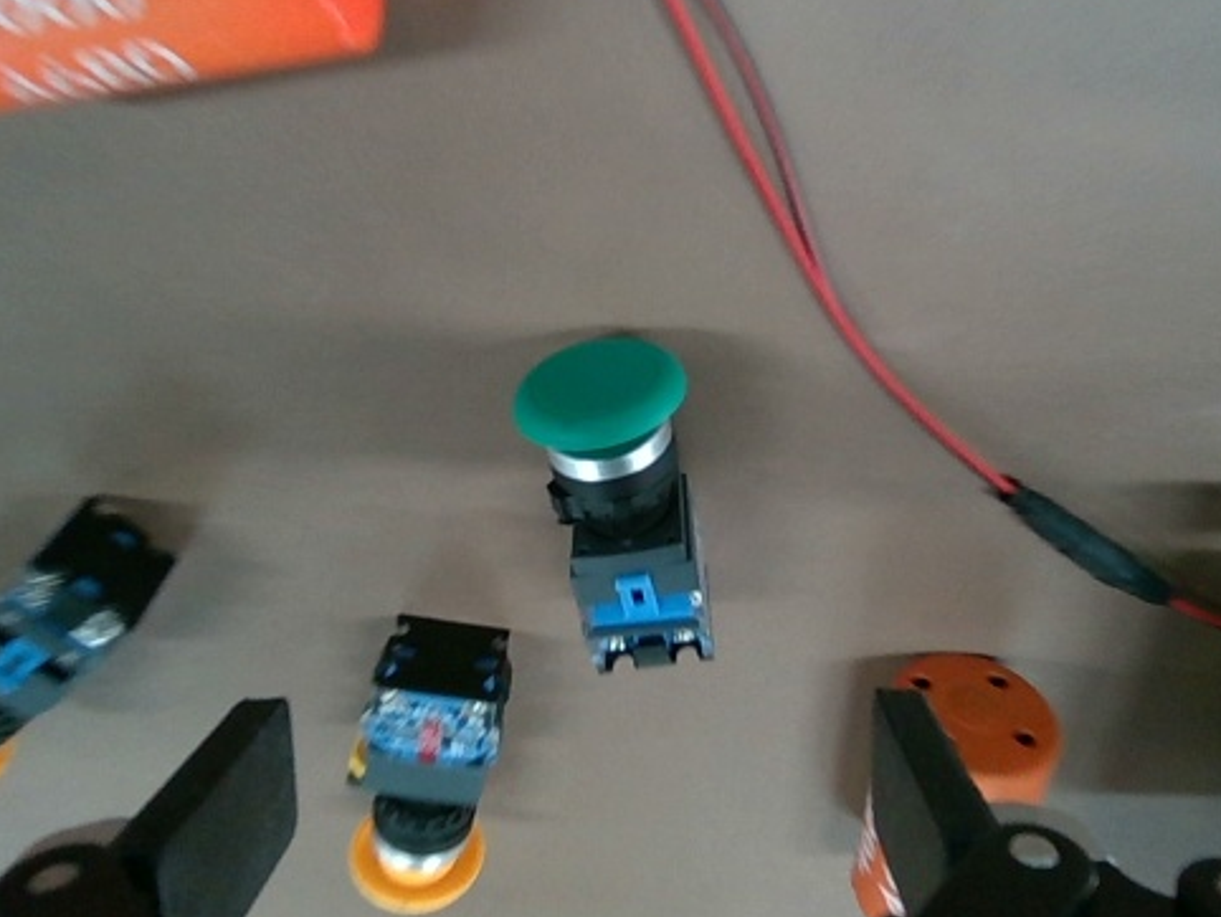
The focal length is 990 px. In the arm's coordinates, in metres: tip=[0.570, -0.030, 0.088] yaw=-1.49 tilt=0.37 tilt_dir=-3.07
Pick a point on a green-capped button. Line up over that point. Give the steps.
Green-capped button: pixel (604, 482)
Going straight down, the gripper lands at: (605, 500)
Gap right in the image ~ -0.001 m
Gap up in the image ~ 0.005 m
Image right, in the arm's axes = (cos(yaw), sin(yaw)) = (cos(-1.49), sin(-1.49)) = (0.081, -0.997)
Image up, in the arm's axes = (-sin(yaw), cos(yaw)) = (0.997, 0.081)
Move = gap right * image right + gap up * image up = -0.001 * (0.081, -0.997) + 0.005 * (0.997, 0.081) = (0.005, 0.001) m
Goal = tip + move = (0.570, -0.030) + (0.005, 0.001) = (0.575, -0.029) m
Length of the move = sqrt(0.005**2 + 0.001**2) = 0.005 m
Lined up to begin with (within 0.02 m)? 0.005 < 0.02, so yes
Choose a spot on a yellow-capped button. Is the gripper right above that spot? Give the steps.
Yellow-capped button: pixel (429, 761)
Going straight down, the gripper lands at: (605, 500)
Gap right in the image ~ -0.051 m
Gap up in the image ~ -0.087 m
Image right, in the arm's axes = (cos(yaw), sin(yaw)) = (cos(-1.49), sin(-1.49)) = (0.081, -0.997)
Image up, in the arm's axes = (-sin(yaw), cos(yaw)) = (0.997, 0.081)
Move = gap right * image right + gap up * image up = -0.051 * (0.081, -0.997) + (-0.087) * (0.997, 0.081) = (-0.091, 0.044) m
Goal = tip + move = (0.570, -0.030) + (-0.091, 0.044) = (0.479, 0.014) m
Length of the move = sqrt((-0.091)**2 + 0.044**2) = 0.101 m
Lined up (within 0.02 m)? 0.101 >= 0.02, so no
